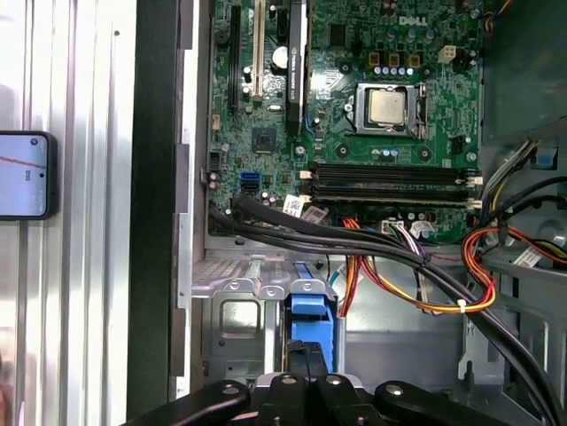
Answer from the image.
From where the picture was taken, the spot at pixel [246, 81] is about 0.31 m away.
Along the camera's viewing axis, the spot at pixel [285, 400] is 0.10 m out.
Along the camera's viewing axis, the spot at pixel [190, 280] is 0.16 m out.
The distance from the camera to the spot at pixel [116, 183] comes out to 0.33 m.
